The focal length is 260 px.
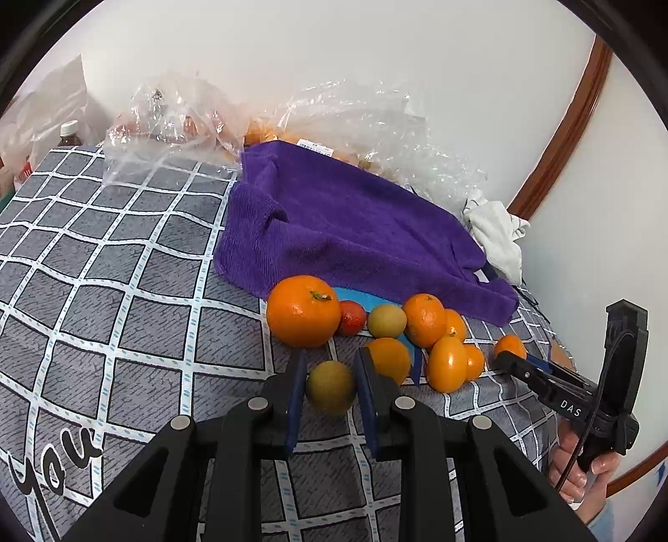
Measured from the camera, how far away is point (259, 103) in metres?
0.349

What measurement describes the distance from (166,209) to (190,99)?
186mm

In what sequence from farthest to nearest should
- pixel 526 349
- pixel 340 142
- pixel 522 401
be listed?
pixel 340 142 > pixel 526 349 > pixel 522 401

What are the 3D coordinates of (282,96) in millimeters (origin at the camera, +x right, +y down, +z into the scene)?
(-84, -339, 349)

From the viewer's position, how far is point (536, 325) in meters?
0.357

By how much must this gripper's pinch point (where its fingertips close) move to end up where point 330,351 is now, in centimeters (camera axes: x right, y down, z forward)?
(0.1, 0.2, 2.1)

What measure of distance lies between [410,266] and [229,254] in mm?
134

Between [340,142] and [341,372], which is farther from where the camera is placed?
[340,142]

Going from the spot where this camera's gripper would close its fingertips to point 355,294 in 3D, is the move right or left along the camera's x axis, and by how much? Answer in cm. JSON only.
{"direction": "right", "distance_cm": 2.0}

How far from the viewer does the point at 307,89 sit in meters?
0.326

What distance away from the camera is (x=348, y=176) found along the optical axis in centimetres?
32.8

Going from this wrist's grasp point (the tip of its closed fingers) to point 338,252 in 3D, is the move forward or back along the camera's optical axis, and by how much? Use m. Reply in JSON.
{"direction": "forward", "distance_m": 0.042}

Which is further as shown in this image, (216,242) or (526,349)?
(526,349)

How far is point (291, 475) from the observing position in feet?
0.301

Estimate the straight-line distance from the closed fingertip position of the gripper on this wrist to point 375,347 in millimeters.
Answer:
26

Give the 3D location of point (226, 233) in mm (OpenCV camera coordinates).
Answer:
(-67, -37, 154)

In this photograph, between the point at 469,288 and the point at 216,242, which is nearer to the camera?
the point at 216,242

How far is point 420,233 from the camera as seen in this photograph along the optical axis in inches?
13.83

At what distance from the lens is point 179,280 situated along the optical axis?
0.135m

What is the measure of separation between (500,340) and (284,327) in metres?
0.220

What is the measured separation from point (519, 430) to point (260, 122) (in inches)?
20.41

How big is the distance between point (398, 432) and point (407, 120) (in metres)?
0.526

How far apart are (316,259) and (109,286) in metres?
0.134

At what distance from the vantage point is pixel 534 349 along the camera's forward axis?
10.94 inches

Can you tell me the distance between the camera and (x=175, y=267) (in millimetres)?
140

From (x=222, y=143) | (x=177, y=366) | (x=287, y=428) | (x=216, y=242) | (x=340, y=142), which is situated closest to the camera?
(x=287, y=428)

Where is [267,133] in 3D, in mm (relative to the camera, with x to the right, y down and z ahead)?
(-96, -242, 335)
